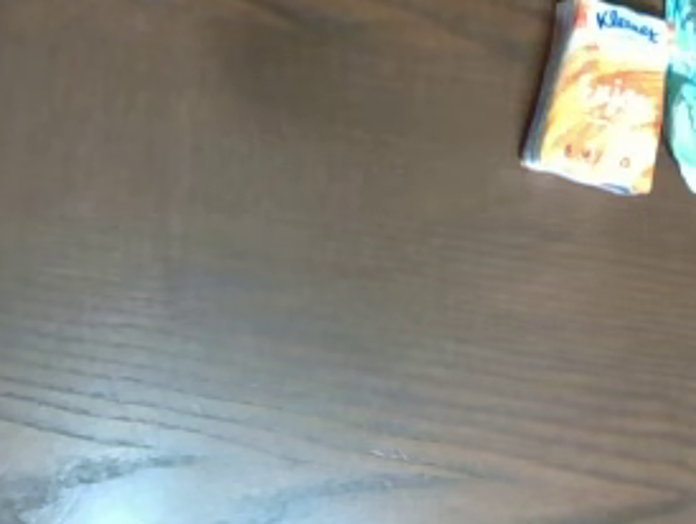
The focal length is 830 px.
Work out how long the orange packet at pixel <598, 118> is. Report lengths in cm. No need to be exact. about 7cm
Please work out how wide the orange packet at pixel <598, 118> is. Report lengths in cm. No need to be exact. about 5cm
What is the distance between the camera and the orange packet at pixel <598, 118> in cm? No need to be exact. about 33cm
